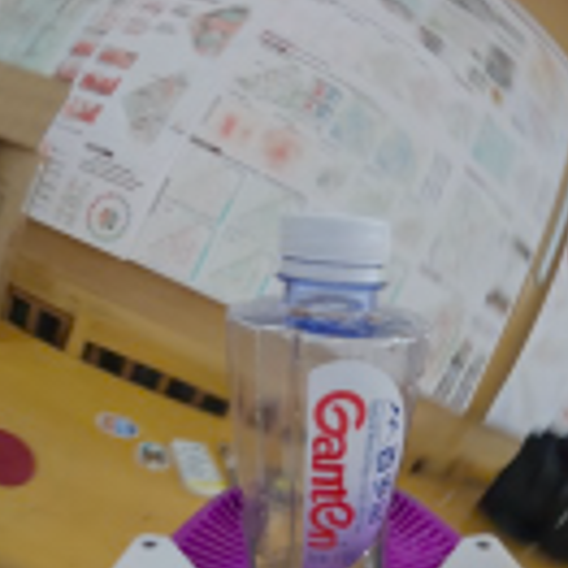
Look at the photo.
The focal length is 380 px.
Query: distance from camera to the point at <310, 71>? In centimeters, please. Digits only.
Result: 65.0
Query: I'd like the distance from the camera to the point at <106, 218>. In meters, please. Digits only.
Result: 0.606
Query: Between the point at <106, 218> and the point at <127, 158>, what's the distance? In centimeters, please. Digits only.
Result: 11.2
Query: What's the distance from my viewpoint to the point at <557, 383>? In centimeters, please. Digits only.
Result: 94.1
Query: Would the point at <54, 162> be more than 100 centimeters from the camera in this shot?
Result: No.
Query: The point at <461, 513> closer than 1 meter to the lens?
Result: Yes.
